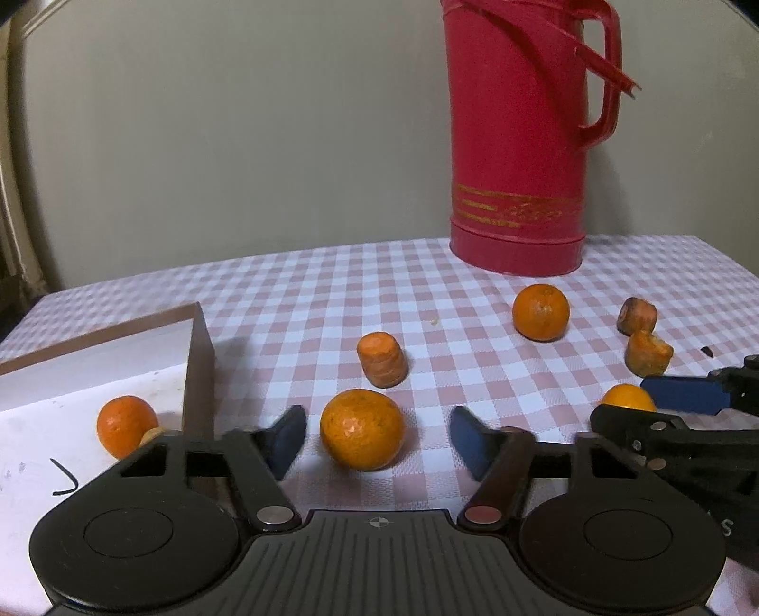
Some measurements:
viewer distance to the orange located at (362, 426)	14.6 centimetres
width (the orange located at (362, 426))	3.8 centimetres
